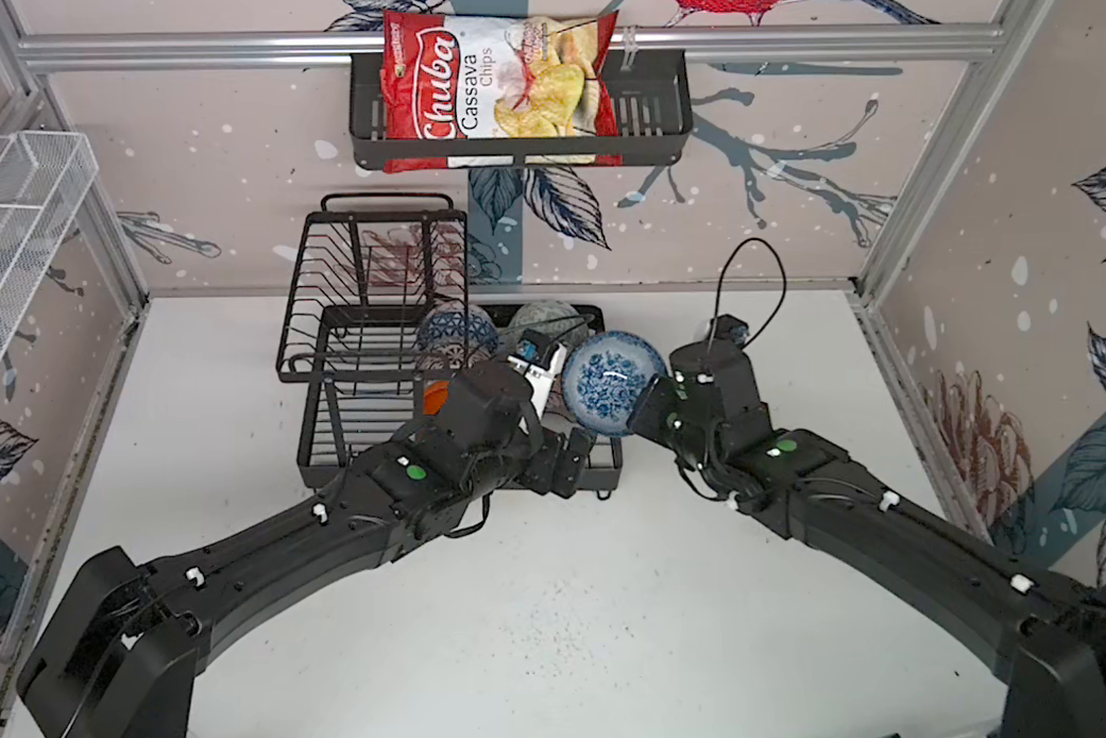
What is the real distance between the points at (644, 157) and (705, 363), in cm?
38.8
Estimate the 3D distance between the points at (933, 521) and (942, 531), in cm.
1.3
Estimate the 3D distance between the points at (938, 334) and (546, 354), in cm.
74.0
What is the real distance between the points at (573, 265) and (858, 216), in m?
0.446
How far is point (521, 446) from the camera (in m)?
0.711
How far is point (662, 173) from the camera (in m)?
1.150
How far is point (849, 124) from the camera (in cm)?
108.7
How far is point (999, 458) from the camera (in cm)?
99.1
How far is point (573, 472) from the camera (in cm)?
73.4
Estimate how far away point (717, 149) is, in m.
1.121
